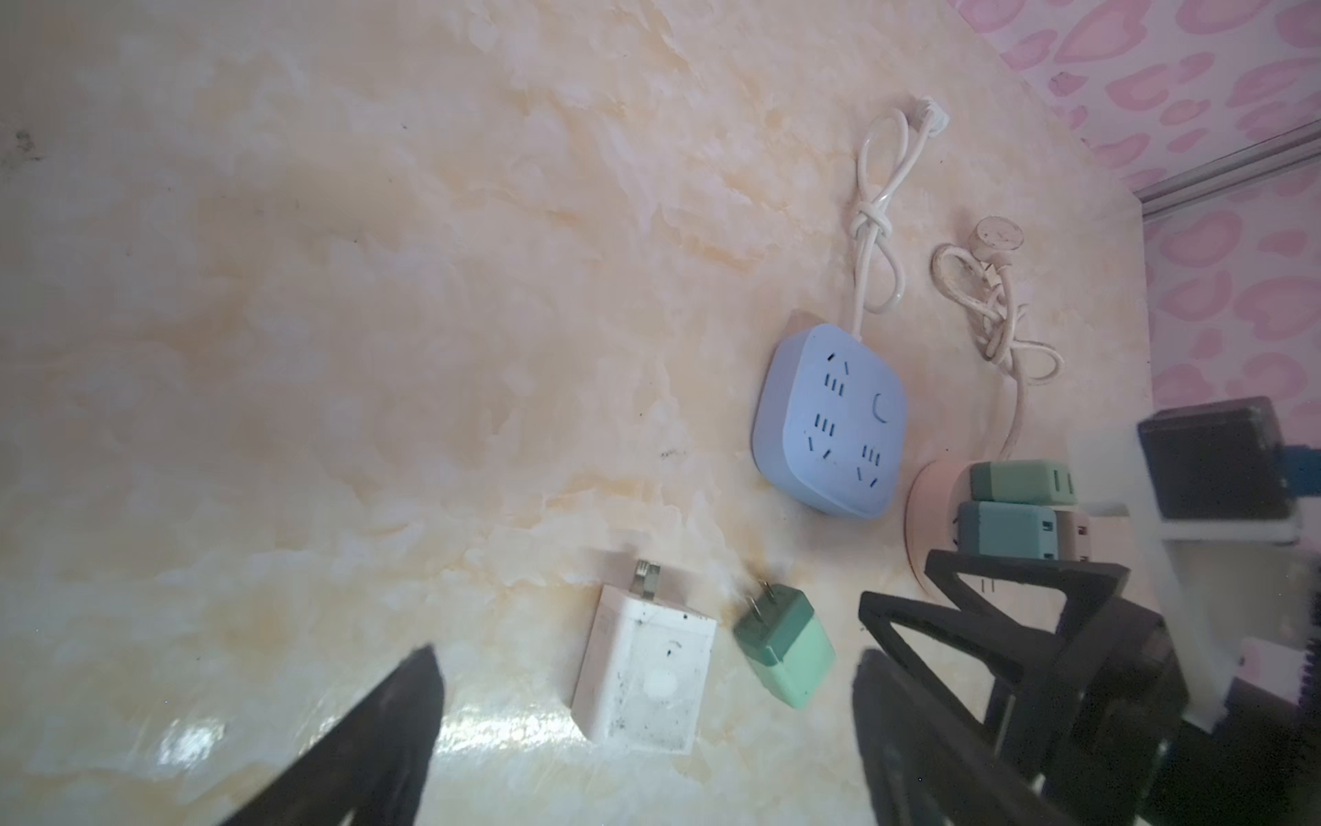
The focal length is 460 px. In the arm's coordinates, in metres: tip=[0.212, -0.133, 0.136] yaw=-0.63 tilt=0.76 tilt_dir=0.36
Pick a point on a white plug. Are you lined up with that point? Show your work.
White plug: pixel (642, 678)
Going straight down, the gripper lands at: (503, 573)
Offset right in the image ≈ 0.055 m
Offset up in the image ≈ -0.042 m
Image right, in the arm's axes = (cos(yaw), sin(yaw)) = (cos(-0.63), sin(-0.63)) = (0.808, -0.589)
Image up, in the arm's axes = (-sin(yaw), cos(yaw)) = (0.589, 0.808)
Move = offset right · image right + offset up · image up = 0.055 · (0.808, -0.589) + (-0.042) · (0.589, 0.808) = (0.020, -0.066) m
New position = tip + move = (0.212, -0.133) + (0.020, -0.066) = (0.232, -0.199) m
Length of the move = √(0.020² + (-0.066)²) = 0.069 m
Lined up (within 0.02 m)? 0.069 ≥ 0.02, so no
